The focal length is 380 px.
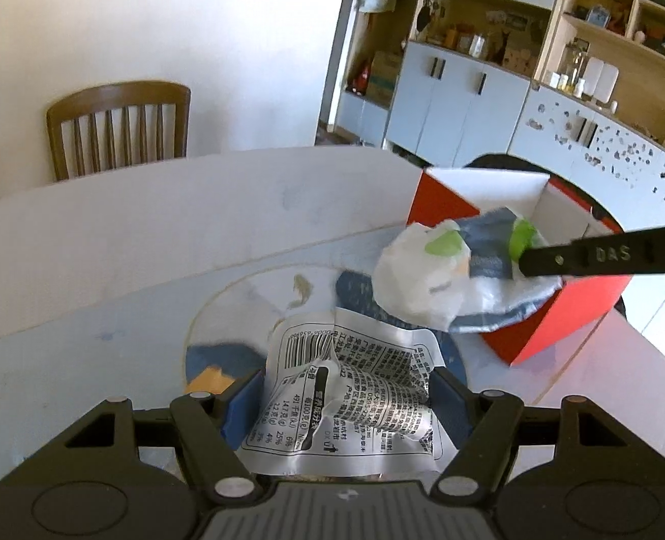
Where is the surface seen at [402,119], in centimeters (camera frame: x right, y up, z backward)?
(50.5, 110.2, -261.0)

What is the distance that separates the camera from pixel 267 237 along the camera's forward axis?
446 mm

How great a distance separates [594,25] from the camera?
1.394m

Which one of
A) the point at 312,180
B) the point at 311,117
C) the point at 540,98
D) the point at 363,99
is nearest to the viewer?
the point at 312,180

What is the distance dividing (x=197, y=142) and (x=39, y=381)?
1140 millimetres

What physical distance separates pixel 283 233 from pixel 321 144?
2.665m

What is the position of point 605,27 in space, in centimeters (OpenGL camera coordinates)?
(148.0, 136.6, -136.8)

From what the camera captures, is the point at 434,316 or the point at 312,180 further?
the point at 312,180

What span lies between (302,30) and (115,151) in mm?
760

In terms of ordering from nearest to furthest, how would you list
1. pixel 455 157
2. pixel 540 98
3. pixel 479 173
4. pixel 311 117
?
pixel 479 173, pixel 311 117, pixel 540 98, pixel 455 157

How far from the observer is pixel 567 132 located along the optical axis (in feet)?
5.504

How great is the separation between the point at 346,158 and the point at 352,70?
8.811 ft

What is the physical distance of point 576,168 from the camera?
5.556 ft

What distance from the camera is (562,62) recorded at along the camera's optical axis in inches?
68.07

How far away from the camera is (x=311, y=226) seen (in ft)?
1.588

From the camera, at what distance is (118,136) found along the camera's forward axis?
1.015 metres

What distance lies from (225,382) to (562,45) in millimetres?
2434

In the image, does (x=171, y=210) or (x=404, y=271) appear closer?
(x=404, y=271)

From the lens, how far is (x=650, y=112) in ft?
4.665

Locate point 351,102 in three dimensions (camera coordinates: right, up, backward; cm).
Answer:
(15.0, 140.9, -299.2)

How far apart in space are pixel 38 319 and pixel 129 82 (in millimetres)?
921

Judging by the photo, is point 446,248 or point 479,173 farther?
point 479,173

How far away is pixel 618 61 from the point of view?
1481mm
